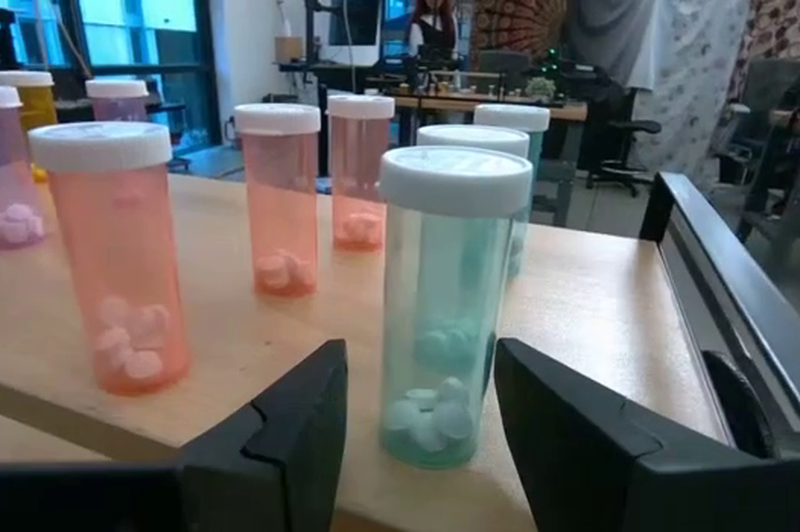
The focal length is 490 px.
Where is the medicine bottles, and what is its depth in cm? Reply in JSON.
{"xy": [452, 301], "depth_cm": 8.8}
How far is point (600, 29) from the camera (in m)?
3.88
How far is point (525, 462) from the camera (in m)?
0.09
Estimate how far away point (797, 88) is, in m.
2.87
